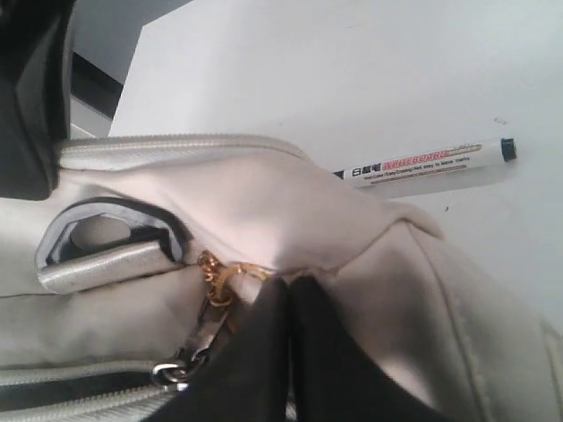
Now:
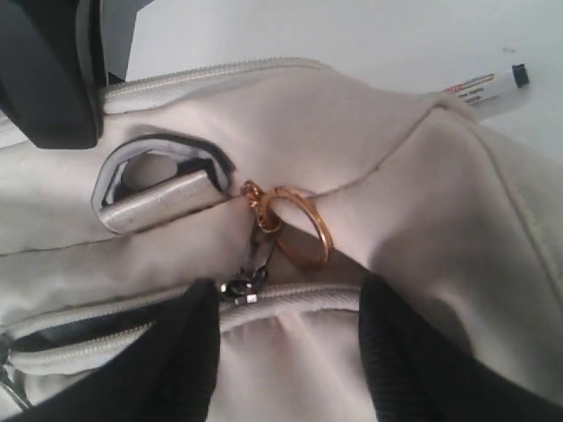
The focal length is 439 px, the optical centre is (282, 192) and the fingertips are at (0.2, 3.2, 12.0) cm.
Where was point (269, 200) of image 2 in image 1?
[228, 275]
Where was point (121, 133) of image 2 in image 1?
[76, 189]
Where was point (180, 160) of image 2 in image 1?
[134, 226]
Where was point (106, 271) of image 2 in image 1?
[38, 333]
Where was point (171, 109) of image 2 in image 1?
[129, 176]
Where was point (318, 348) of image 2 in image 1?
out of view
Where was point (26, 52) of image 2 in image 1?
out of view
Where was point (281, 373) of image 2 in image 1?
out of view
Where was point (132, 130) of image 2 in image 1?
[87, 188]
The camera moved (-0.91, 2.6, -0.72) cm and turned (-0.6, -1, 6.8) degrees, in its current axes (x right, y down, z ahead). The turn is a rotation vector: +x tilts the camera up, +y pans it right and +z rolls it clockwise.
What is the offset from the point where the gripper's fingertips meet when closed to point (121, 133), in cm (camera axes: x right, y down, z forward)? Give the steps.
Match in image 1: (76, 189)
Lens distortion: small
Without the rotation = (76, 189) rotated by (0.6, 1, -6.8) degrees = (86, 208)
Parallax in y = 208 − 133 = 75 px
Pixels from centre = 208 − 192 = 16 px
Depth = (focal length × move down − pixels from centre × move ahead) / parallax = (439 × 2.6 − 16 × (-0.72)) / 75 = (1141.4 − (-11.52)) / 75 = 1152.92 / 75 = 15.4 cm
Right of the camera = (x − centre x) × depth / focal length = (121 − 282) × 15.4 / 439 = -5.6 cm
Down from the camera = (y − centre y) × depth / focal length = (133 − 192) × 15.4 / 439 = -2.1 cm
From the fingertips = (right, down, depth) − fingertips = (-5.6, -2.1, 15.4) − (0.2, 3.2, 12.0) = (-5.8, -5.3, 3.4) cm
Between the fingers? no
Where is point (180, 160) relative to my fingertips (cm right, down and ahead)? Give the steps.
Match in image 1: (134, 226)
Lens distortion: small
Without the rotation = (134, 226) rotated by (0.6, 1, -6.8) degrees = (147, 238)
Parallax in y = 238 − 160 = 78 px
Pixels from centre = 238 − 192 = 46 px
Depth = (focal length × move down − pixels from centre × move ahead) / parallax = (439 × 2.6 − 46 × (-0.72)) / 78 = (1141.4 − (-33.12)) / 78 = 1174.52 / 78 = 15.1 cm
Right of the camera = (x − centre x) × depth / focal length = (180 − 282) × 15.1 / 439 = -3.5 cm
Down from the camera = (y − centre y) × depth / focal length = (160 − 192) × 15.1 / 439 = -1.1 cm
From the fingertips = (right, down, depth) − fingertips = (-3.5, -1.1, 15.1) − (0.2, 3.2, 12.0) = (-3.7, -4.3, 3.1) cm
Between the fingers? no
